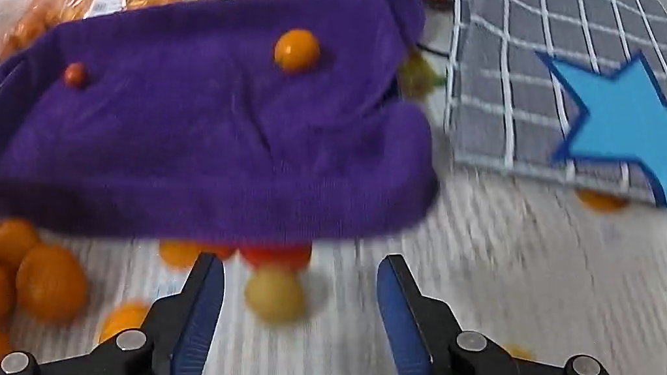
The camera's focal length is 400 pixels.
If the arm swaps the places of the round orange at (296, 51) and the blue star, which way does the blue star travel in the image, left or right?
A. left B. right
A. left
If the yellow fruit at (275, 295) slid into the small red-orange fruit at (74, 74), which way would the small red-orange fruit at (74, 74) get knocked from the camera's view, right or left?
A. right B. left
B. left
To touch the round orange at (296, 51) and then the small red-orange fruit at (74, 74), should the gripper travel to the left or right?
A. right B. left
B. left
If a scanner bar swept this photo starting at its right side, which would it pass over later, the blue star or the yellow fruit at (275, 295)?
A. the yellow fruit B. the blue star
A. the yellow fruit
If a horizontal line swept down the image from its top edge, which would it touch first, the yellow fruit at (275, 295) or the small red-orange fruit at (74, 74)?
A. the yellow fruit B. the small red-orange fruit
B. the small red-orange fruit
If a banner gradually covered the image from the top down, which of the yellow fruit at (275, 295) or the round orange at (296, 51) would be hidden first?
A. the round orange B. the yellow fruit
A. the round orange
